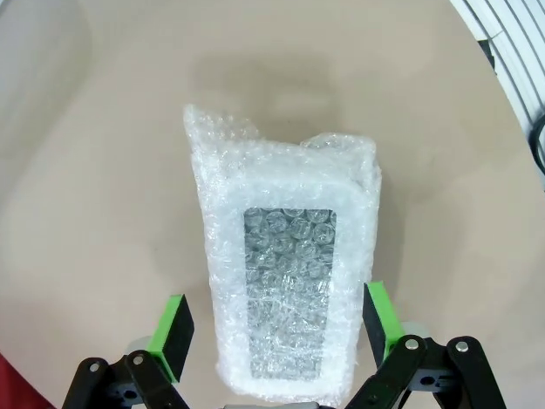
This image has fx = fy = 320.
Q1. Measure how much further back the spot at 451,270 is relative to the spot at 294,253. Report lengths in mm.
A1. ~59mm

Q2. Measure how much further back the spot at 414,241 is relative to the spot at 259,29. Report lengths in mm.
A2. ~32mm

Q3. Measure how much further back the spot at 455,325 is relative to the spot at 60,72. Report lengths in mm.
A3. ~42mm

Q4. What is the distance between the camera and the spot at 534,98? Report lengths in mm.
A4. ~274mm

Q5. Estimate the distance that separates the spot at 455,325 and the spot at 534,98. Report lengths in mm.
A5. ~289mm

